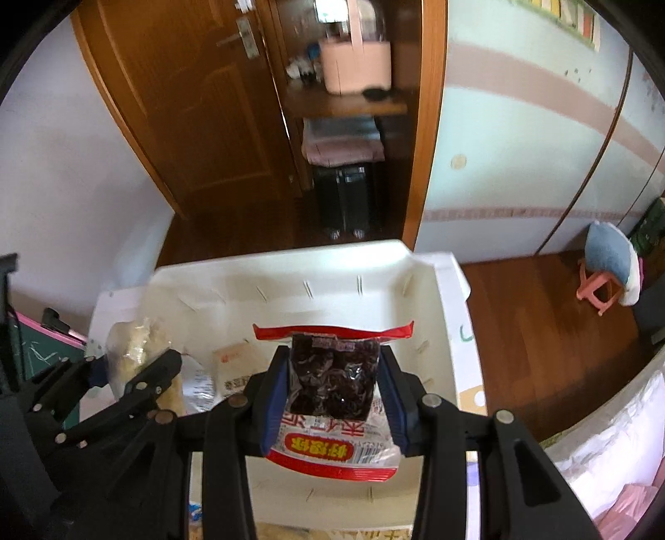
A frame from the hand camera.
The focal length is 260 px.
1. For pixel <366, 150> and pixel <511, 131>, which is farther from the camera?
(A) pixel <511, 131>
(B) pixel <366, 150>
B
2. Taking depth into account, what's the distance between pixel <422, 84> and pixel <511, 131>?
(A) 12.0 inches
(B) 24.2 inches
A
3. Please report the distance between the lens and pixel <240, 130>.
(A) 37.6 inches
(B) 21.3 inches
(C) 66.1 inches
A
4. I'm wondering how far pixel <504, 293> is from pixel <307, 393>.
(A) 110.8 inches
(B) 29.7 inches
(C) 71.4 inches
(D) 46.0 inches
D
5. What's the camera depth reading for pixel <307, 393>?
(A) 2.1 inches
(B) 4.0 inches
B
